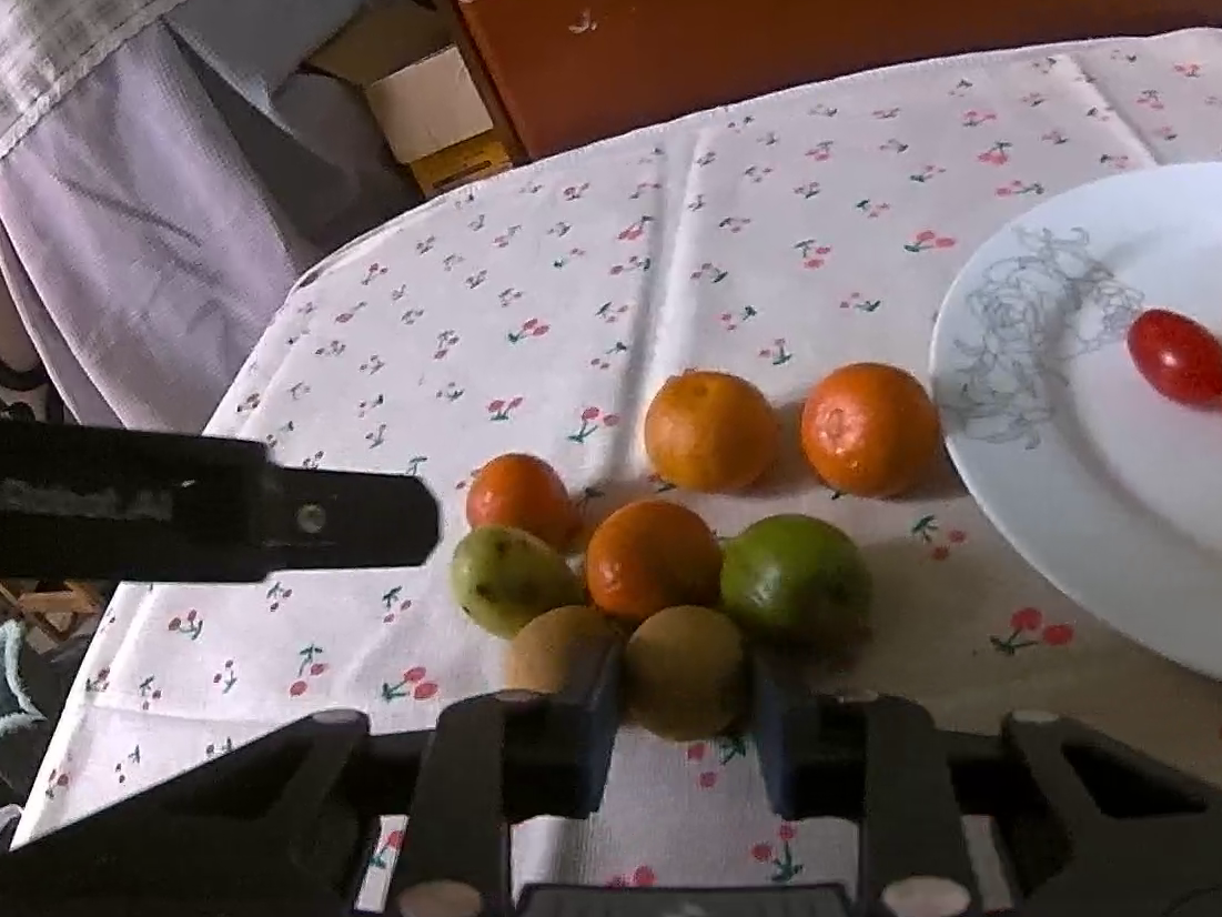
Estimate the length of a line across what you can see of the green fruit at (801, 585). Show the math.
Actual size ≈ 3.2 cm
Edges: (721, 576), (872, 593)
Size in the image = sqrt((872 - 721)^2 + (593 - 576)^2) = 152 px
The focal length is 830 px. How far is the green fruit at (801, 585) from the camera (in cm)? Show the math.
Distance from the camera = focal length * actual size / size in the image = 830 * 3.2 / 152 = 17.5 cm
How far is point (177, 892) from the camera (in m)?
0.051
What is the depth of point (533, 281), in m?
0.346
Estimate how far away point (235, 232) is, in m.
0.537
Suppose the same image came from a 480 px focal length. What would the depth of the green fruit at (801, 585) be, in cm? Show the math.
Distance from the camera = focal length * actual size / size in the image = 480 * 3.2 / 152 = 10.1 cm
